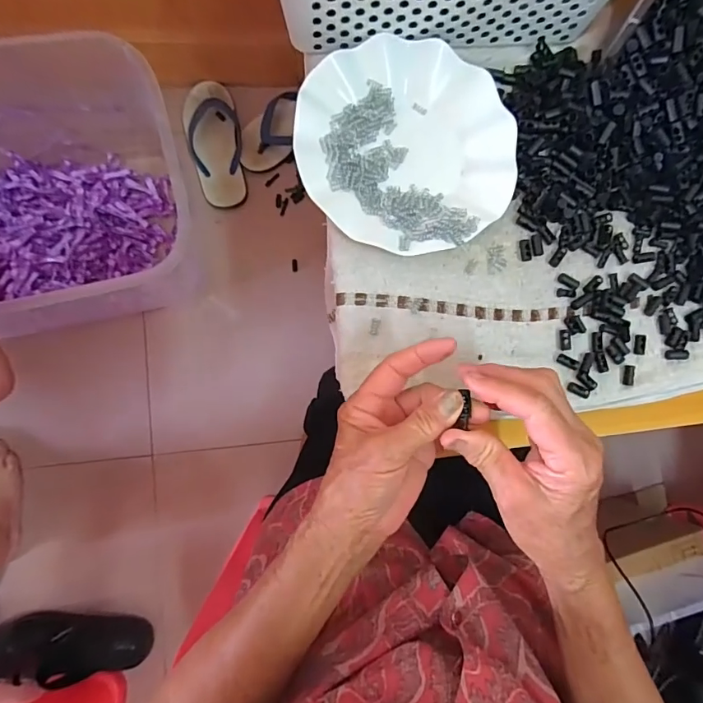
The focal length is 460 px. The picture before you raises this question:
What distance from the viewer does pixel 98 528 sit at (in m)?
0.837

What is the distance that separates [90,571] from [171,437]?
251 mm

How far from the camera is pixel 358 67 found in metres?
0.403

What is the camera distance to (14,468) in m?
0.810

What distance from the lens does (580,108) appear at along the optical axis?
0.389 meters

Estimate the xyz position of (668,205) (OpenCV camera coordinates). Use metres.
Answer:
(0.289, -0.133, 0.400)

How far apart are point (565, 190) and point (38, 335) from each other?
86.0 centimetres

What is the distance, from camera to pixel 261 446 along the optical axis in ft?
3.040

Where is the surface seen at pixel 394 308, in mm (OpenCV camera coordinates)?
(38, -36, 397)

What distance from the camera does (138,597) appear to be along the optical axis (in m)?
0.806

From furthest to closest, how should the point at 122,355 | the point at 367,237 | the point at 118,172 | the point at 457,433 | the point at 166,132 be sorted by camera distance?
the point at 122,355, the point at 118,172, the point at 166,132, the point at 367,237, the point at 457,433

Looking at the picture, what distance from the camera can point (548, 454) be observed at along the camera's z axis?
0.852 feet

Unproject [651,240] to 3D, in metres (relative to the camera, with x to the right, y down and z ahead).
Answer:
(0.281, -0.104, 0.410)

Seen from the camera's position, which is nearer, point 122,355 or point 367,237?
point 367,237

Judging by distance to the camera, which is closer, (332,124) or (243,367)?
(332,124)

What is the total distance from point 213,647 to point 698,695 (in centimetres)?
62.9

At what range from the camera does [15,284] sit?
0.802 meters

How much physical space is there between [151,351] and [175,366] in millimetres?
47

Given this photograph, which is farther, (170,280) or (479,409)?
(170,280)

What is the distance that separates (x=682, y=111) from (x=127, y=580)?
0.983 meters

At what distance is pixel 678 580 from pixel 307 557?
590mm

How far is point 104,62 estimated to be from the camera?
837 mm

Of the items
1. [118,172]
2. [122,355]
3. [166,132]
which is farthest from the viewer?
[122,355]
